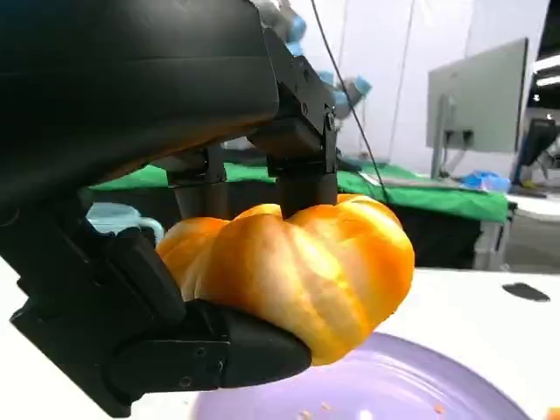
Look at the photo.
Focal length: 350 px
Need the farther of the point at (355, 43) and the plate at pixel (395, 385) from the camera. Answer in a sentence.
The point at (355, 43) sits farther back.
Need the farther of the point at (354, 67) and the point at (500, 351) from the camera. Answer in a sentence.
The point at (354, 67) sits farther back.
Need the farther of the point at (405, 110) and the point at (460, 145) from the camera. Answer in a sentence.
The point at (405, 110) sits farther back.
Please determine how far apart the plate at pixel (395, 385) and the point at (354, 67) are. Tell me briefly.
Best guess: 1.84m.
